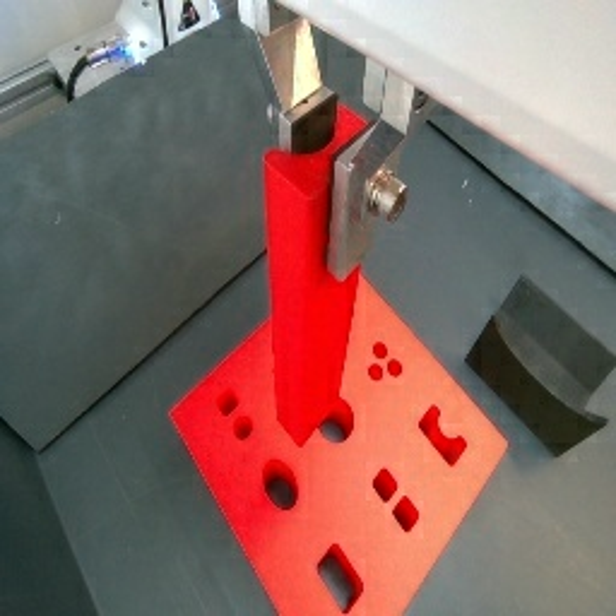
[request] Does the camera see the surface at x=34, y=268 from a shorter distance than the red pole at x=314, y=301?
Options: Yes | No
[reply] No
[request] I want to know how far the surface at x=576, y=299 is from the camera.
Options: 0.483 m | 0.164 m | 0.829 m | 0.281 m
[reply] 0.483 m
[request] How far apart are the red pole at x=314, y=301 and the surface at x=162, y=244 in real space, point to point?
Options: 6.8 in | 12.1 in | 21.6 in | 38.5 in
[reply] 12.1 in
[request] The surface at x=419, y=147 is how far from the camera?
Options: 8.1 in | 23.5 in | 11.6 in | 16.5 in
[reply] 23.5 in
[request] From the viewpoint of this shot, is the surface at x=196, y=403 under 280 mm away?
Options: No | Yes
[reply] No
